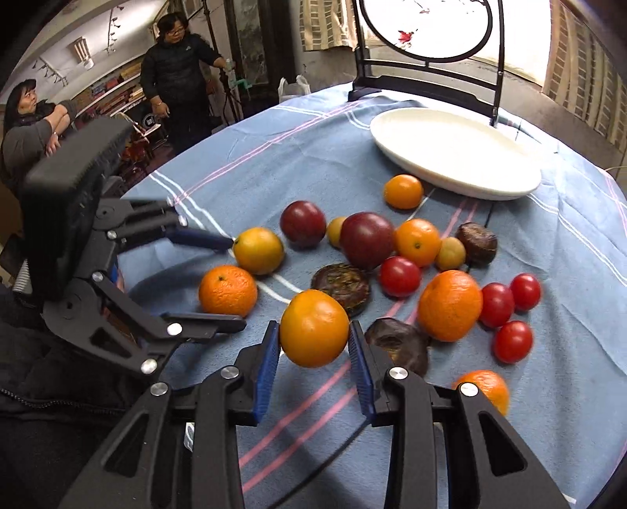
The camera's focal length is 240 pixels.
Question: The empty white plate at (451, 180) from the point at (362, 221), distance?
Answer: 0.118 meters.

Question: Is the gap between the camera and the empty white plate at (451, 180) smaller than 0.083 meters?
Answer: No.

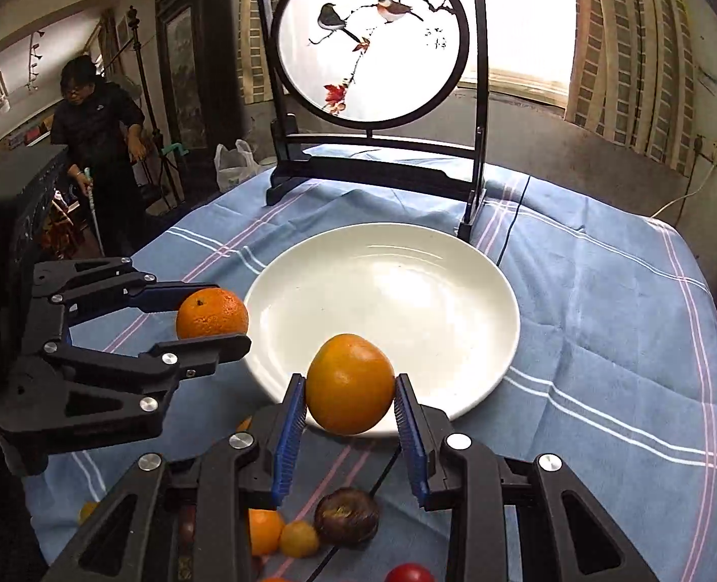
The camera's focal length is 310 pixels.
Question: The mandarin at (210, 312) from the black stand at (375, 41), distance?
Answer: 0.412 meters.

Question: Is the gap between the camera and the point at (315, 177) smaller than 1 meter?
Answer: Yes.

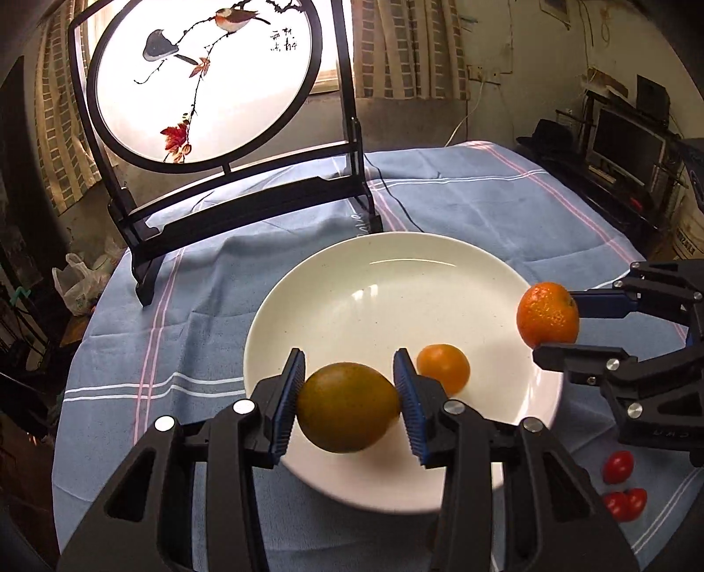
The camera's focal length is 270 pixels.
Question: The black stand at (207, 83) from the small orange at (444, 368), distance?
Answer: 0.373 meters.

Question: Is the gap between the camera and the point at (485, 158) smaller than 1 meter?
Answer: Yes.

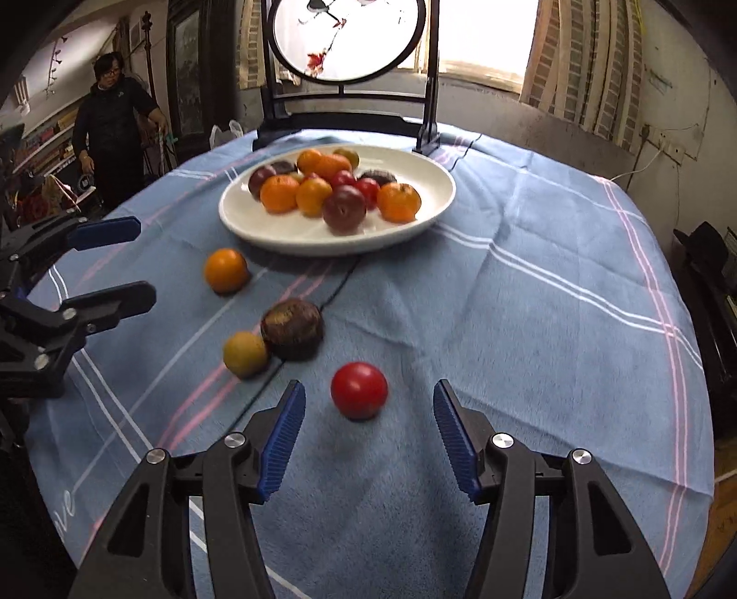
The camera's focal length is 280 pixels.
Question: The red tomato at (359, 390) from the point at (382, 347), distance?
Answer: 0.045 meters.

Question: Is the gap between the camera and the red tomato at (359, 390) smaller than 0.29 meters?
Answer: Yes.

